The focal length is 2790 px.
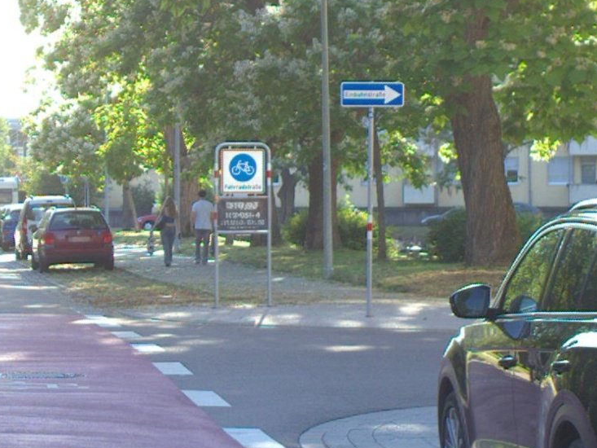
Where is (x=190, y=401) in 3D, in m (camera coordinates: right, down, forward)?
(-0.80, 1.31, 20.76)

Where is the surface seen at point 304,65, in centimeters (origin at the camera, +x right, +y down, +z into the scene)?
(11, -310, 5516)

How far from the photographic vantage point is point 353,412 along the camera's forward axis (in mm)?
20138

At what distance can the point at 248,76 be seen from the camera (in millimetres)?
65690

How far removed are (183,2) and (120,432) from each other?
41.5 meters

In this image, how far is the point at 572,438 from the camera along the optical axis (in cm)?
1102

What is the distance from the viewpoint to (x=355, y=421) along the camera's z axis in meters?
19.6

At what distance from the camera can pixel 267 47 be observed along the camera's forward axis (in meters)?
60.1

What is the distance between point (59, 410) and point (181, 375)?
371 cm

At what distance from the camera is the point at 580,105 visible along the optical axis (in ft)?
136

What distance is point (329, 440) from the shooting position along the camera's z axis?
1820cm

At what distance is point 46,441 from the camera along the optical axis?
56.7 feet

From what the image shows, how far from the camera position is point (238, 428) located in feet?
61.6

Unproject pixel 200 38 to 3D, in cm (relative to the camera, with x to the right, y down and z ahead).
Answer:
(-210, -396, 6009)
